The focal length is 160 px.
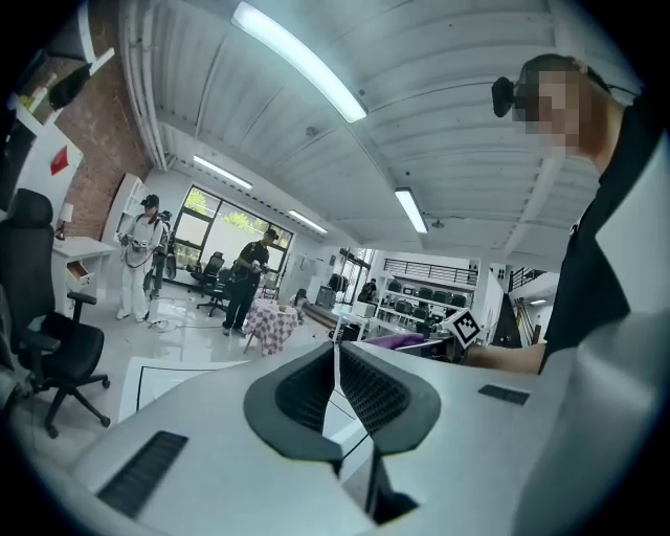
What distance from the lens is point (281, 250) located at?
5.589m

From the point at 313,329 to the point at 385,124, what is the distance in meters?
4.283

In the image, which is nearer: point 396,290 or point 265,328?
point 265,328

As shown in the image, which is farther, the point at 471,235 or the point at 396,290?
the point at 396,290

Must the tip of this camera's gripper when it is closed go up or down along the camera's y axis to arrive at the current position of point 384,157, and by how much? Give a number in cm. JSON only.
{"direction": "up", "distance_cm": 151.0}

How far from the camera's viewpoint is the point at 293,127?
64.15 inches

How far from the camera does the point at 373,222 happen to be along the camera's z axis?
12.530 ft

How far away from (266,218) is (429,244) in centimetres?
505.9

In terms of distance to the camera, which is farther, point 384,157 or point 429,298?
point 429,298

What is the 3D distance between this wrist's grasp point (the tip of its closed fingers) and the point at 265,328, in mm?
2070

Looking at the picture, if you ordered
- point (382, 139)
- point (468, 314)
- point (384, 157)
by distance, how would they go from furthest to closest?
1. point (384, 157)
2. point (382, 139)
3. point (468, 314)

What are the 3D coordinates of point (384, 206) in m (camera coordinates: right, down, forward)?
(0.960, -1.216, 2.991)

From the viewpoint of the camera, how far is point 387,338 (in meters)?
0.313

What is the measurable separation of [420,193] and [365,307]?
238.5cm

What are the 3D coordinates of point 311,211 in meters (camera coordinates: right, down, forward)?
(-0.666, -1.469, 4.039)

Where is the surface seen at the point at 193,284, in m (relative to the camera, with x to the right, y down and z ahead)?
(-3.785, 0.445, 3.340)

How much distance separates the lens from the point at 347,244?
208.55 inches

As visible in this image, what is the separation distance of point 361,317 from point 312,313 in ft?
8.080

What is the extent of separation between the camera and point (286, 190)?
304.5cm

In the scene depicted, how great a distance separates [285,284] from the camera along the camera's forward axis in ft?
16.889

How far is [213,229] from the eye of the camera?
12.809 ft

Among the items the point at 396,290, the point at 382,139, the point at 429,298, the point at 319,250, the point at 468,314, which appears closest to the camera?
the point at 468,314

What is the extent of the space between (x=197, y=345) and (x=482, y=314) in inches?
203.79

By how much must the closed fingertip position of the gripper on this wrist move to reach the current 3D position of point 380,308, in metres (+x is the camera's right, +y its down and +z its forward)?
(1.061, 0.947, 3.623)

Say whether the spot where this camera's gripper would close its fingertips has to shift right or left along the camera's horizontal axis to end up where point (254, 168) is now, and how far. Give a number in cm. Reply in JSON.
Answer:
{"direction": "left", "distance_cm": 153.5}

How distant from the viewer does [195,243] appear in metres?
3.601

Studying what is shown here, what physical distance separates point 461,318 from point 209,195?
18.367ft
